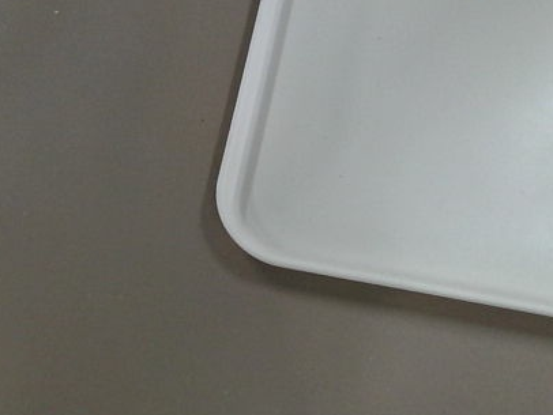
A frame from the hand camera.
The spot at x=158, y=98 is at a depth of 31.5cm.
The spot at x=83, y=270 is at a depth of 28.2cm.
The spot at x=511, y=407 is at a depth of 26.4cm.
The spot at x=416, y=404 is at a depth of 26.4cm.
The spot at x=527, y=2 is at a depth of 34.0cm.
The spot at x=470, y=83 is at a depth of 32.2cm.
